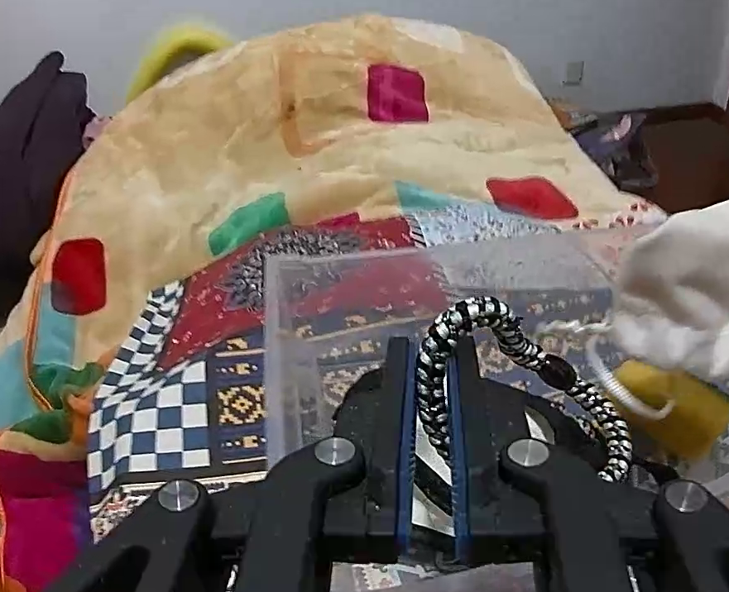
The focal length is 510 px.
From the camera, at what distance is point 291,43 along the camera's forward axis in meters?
0.64

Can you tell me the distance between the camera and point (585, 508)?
65 millimetres

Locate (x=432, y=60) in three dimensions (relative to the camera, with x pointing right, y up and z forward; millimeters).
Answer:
(91, 334, 664)

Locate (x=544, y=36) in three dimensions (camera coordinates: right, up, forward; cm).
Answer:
(59.6, 86.9, 147.5)

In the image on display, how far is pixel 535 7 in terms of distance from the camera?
4.566 feet

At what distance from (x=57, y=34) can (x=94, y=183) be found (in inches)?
37.14

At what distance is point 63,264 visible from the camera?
1.704ft

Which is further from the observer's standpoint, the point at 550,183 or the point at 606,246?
the point at 550,183

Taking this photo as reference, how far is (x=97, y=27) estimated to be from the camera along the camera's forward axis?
1.14 meters

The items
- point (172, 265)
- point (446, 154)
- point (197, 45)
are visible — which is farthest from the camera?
point (197, 45)

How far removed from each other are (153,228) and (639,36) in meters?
1.84

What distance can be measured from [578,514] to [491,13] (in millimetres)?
1645

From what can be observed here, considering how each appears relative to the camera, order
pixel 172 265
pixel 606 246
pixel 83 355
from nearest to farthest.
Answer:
pixel 606 246
pixel 83 355
pixel 172 265

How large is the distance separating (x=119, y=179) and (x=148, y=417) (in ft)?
1.45

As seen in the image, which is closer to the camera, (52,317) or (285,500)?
(285,500)

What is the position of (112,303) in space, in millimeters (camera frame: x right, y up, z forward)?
(-278, -16, 512)

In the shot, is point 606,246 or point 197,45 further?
point 197,45

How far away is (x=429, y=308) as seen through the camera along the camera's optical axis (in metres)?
0.28

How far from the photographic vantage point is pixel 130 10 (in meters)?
1.14

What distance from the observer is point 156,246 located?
0.54 metres

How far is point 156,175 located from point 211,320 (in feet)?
1.10

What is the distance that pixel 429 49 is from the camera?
66.9 cm

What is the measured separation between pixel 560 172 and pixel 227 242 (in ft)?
1.37
